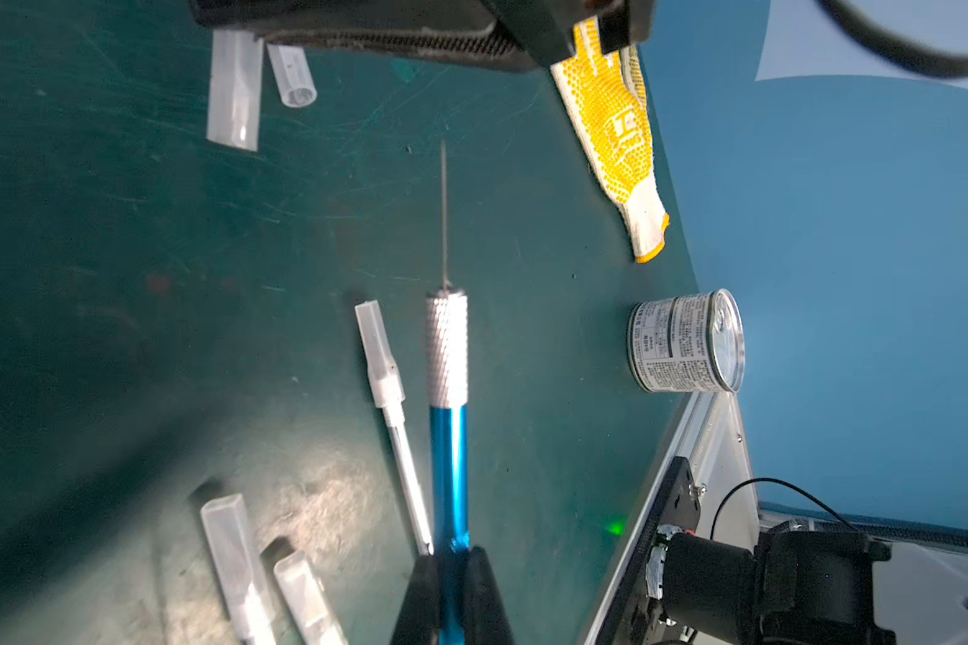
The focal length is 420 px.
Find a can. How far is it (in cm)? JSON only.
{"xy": [685, 331], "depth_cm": 30.7}
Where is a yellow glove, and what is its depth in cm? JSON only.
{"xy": [601, 85], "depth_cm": 30.5}
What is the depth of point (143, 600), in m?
0.12
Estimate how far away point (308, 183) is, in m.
0.15
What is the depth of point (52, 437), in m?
0.10
